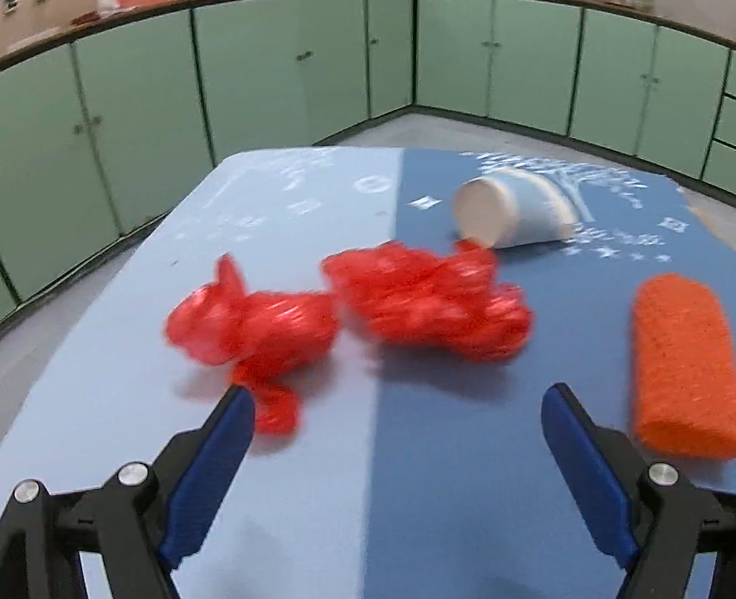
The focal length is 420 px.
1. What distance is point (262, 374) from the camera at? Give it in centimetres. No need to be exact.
20 cm
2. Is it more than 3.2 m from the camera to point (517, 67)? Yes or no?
No
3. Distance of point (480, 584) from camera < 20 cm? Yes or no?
Yes
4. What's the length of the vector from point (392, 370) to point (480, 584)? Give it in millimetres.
117 mm
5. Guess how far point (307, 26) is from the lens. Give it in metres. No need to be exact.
1.45 m
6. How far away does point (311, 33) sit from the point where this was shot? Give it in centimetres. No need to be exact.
148 cm
